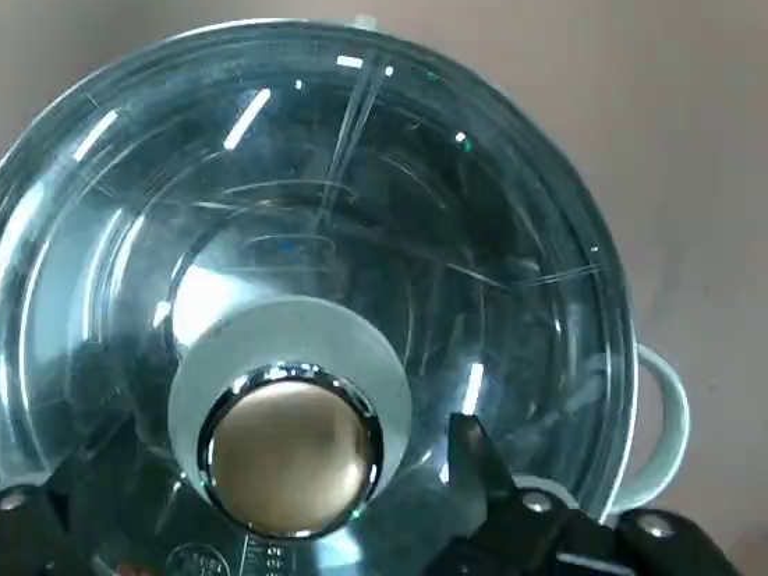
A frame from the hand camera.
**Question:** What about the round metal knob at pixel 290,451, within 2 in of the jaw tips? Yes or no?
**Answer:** Yes

